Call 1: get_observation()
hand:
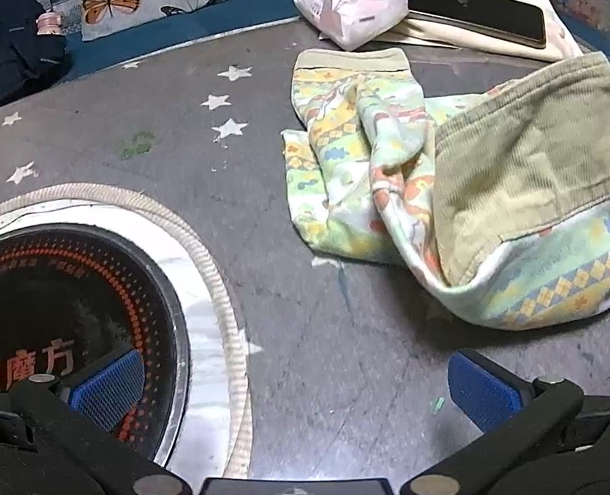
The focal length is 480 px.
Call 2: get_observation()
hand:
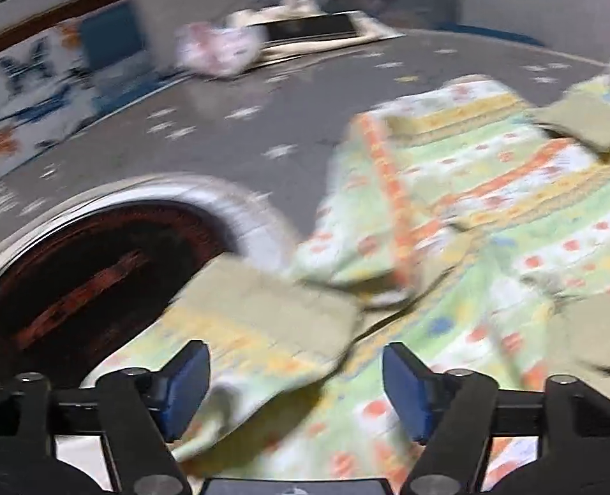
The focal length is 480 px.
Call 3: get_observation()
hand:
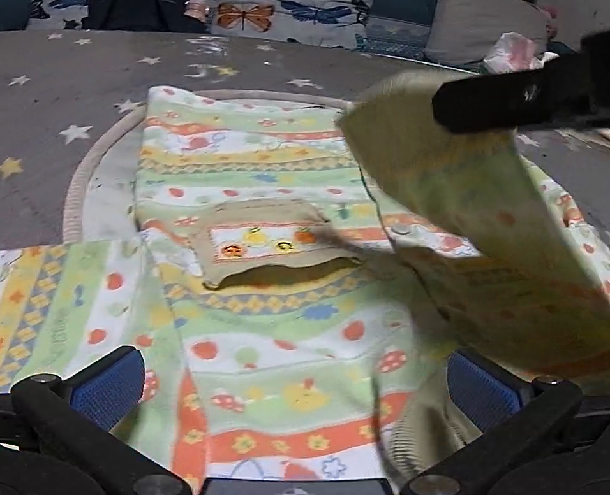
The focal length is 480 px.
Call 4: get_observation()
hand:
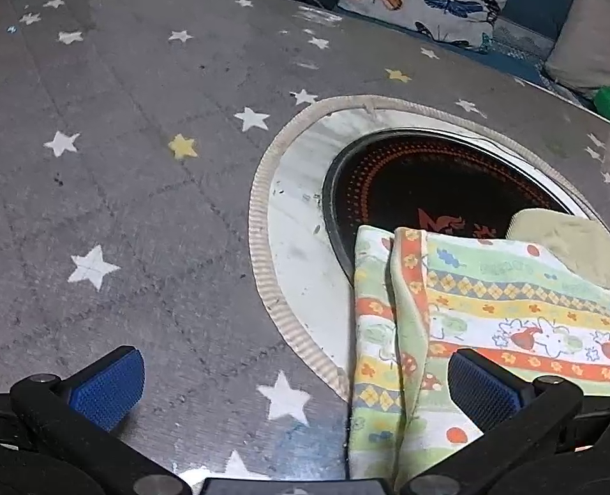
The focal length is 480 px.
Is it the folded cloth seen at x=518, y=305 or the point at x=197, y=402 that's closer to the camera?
the point at x=197, y=402
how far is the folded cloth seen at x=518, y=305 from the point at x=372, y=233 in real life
9.2 centimetres
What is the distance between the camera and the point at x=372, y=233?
26.5 centimetres
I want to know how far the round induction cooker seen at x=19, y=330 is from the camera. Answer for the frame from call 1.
24.4 centimetres
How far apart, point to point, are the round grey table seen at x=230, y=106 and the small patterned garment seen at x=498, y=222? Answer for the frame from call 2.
36.5 centimetres
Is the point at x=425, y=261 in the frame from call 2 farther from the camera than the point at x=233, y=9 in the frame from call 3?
no
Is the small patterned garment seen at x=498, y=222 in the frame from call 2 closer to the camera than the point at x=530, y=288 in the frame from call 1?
no
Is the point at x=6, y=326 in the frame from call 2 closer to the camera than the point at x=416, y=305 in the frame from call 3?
no
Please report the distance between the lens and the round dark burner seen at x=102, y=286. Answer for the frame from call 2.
32.1 centimetres
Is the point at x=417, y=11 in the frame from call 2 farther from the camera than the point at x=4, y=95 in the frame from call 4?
yes
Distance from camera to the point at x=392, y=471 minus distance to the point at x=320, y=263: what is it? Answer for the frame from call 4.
-8.3 centimetres
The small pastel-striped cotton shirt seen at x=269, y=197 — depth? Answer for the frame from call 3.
29.3 centimetres
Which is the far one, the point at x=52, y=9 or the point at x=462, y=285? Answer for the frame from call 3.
the point at x=52, y=9
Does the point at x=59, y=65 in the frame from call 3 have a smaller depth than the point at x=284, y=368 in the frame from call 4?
no
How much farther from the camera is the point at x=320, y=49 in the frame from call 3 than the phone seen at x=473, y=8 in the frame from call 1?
13.5 centimetres
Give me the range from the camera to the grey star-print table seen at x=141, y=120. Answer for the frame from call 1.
37.5 centimetres
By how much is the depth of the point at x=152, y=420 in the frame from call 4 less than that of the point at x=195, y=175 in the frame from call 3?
12.8 centimetres
